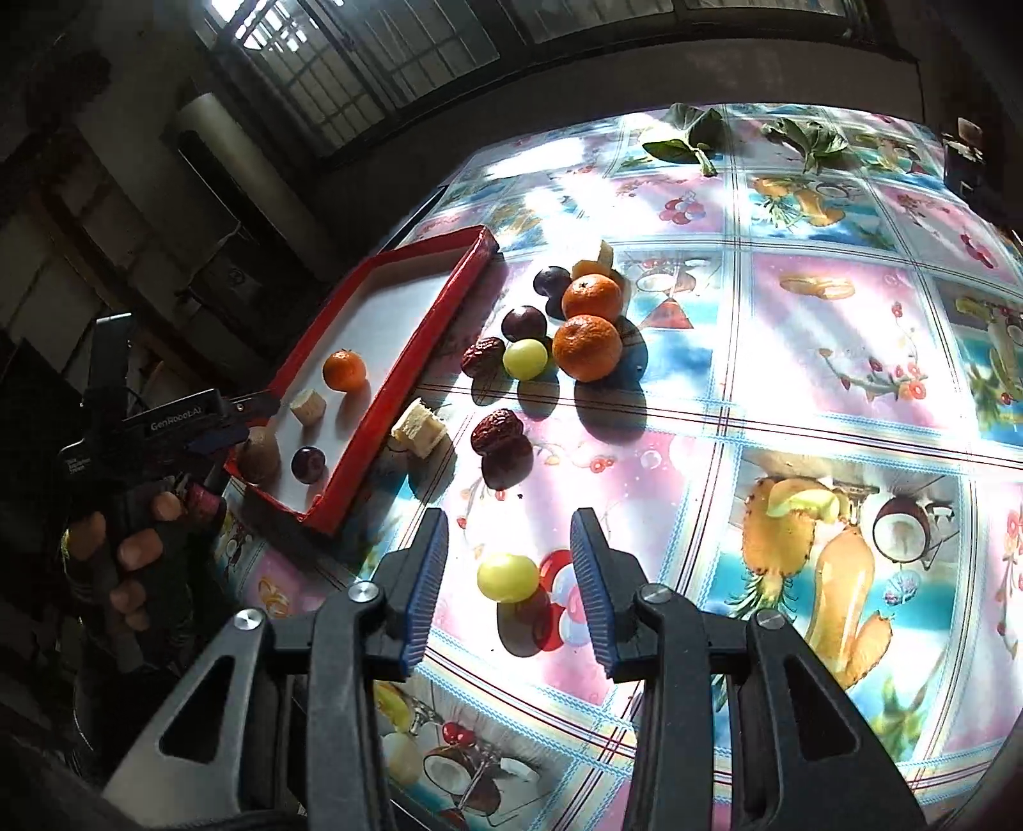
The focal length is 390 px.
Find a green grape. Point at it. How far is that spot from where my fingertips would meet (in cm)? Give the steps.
Where the fingertips would meet: pixel (510, 529), depth ≈ 12.9 cm
Green grape: pixel (523, 356), depth ≈ 22.4 cm
Forward = object depth - fingertip depth = 22.4 - 12.9 = 9.5 cm
Right of the fingertips ≈ 0.9 cm
Down from the fingertips ≈ -7.4 cm
Straight-line distance = √(forward² + right² + down²) = √(9.5² + 0.9² + (-7.4)²) = 12.1 cm
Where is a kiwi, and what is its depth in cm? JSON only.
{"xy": [257, 457], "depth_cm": 29.7}
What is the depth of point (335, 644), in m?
0.06
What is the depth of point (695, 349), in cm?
19.3
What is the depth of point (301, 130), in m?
1.47
